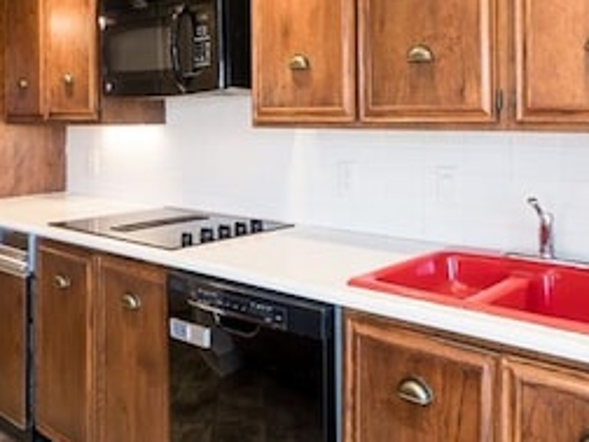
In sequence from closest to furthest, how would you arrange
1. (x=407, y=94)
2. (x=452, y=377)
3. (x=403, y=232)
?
(x=452, y=377) < (x=407, y=94) < (x=403, y=232)

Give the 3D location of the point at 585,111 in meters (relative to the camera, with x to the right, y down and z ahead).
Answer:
(0.69, -0.26, 1.55)

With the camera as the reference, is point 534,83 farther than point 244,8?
No

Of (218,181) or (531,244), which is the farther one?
(218,181)

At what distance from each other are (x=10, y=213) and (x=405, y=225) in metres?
1.83

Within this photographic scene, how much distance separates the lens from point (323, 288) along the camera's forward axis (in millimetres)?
1737

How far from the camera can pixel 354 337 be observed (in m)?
1.71

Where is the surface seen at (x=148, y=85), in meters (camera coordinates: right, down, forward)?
(-0.56, -0.53, 2.68)

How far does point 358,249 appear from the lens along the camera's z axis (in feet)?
7.27

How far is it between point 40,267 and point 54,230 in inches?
8.1

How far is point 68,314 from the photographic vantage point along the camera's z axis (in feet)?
8.76

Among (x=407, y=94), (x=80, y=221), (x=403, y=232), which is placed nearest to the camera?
(x=407, y=94)

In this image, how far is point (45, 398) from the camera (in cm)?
287

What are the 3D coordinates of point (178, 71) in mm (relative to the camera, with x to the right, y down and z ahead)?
(-413, -548, 2483)

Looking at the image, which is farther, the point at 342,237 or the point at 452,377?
the point at 342,237

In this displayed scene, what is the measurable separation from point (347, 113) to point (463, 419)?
961 millimetres

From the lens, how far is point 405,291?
1.64 meters

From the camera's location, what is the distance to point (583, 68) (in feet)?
5.07

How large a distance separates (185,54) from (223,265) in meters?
0.87

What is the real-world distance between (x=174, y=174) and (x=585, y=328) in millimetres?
2238

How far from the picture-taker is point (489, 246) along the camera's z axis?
6.95 feet

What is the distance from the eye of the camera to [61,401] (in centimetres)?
277

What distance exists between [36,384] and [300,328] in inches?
62.7
